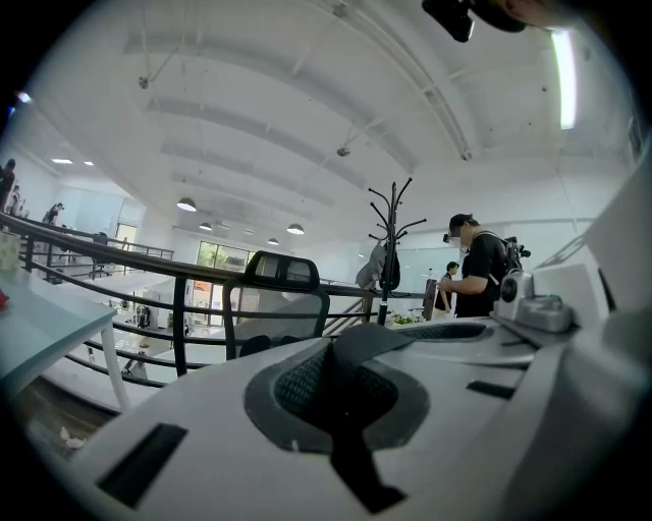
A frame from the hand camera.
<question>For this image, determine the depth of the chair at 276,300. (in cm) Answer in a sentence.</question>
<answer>The chair at 276,300 appears at a camera distance of 70.9 cm.</answer>
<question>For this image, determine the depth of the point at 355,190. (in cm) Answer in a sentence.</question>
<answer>The point at 355,190 appears at a camera distance of 390.2 cm.</answer>
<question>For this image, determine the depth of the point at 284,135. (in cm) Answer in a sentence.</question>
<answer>The point at 284,135 appears at a camera distance of 250.4 cm.</answer>
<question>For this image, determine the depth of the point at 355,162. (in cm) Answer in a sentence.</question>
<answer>The point at 355,162 appears at a camera distance of 297.3 cm.</answer>
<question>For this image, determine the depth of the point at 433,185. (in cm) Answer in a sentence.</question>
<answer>The point at 433,185 appears at a camera distance of 267.0 cm.</answer>
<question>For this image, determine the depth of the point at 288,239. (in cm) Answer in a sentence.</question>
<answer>The point at 288,239 appears at a camera distance of 604.8 cm.</answer>
